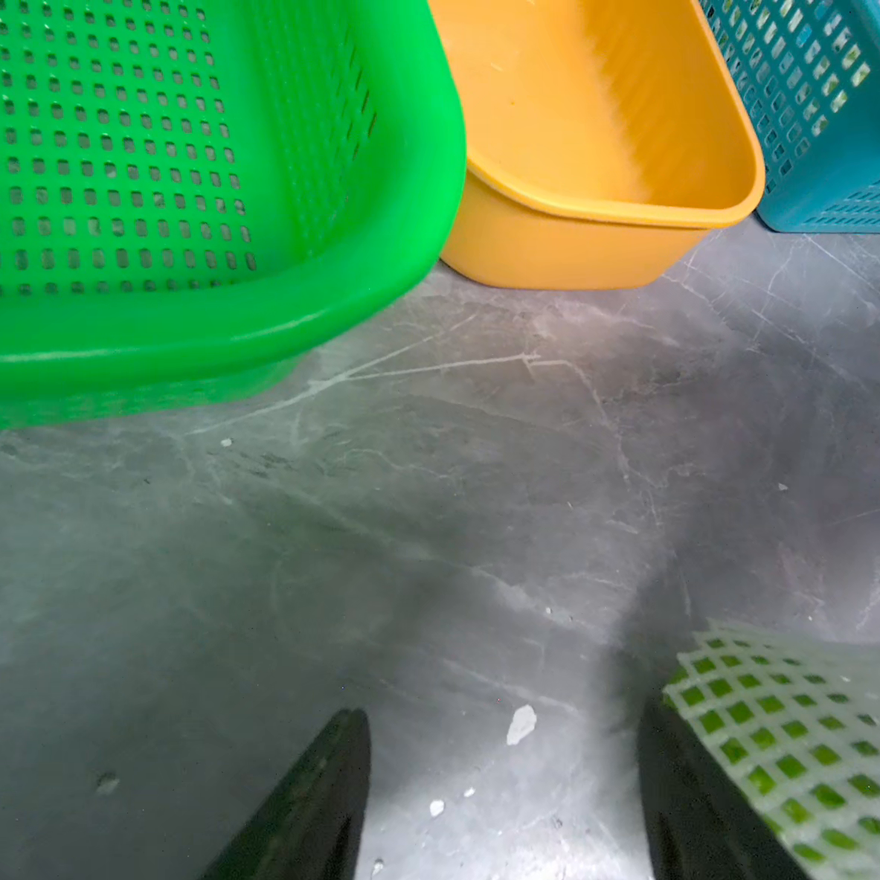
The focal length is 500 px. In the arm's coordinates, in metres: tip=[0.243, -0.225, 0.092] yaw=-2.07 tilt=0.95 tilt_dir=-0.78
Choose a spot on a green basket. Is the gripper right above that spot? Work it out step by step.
Green basket: pixel (139, 190)
Going straight down, the gripper lands at: (427, 714)
Gap right in the picture ~ -0.118 m
Gap up in the picture ~ 0.161 m
Picture right, in the arm's axes = (cos(yaw), sin(yaw)) = (cos(-2.07), sin(-2.07)) = (-0.479, -0.878)
Picture up, in the arm's axes = (-sin(yaw), cos(yaw)) = (0.878, -0.479)
Move = gap right * picture right + gap up * picture up = -0.118 * (-0.479, -0.878) + 0.161 * (0.878, -0.479) = (0.198, 0.026) m
Target = tip + move = (0.243, -0.225) + (0.198, 0.026) = (0.441, -0.199) m
Length of the move = sqrt(0.198**2 + 0.026**2) = 0.200 m
Lined up (within 0.02 m)? 0.200 >= 0.02, so no
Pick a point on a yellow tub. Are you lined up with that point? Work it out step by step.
Yellow tub: pixel (615, 153)
Going straight down, the gripper lands at: (427, 714)
Gap right in the picture ~ 0.089 m
Gap up in the picture ~ 0.274 m
Picture right, in the arm's axes = (cos(yaw), sin(yaw)) = (cos(-2.07), sin(-2.07)) = (-0.479, -0.878)
Picture up, in the arm's axes = (-sin(yaw), cos(yaw)) = (0.878, -0.479)
Move = gap right * picture right + gap up * picture up = 0.089 * (-0.479, -0.878) + 0.274 * (0.878, -0.479) = (0.198, -0.209) m
Target = tip + move = (0.243, -0.225) + (0.198, -0.209) = (0.441, -0.434) m
Length of the move = sqrt(0.198**2 + (-0.209)**2) = 0.288 m
Lined up (within 0.02 m)? 0.288 >= 0.02, so no
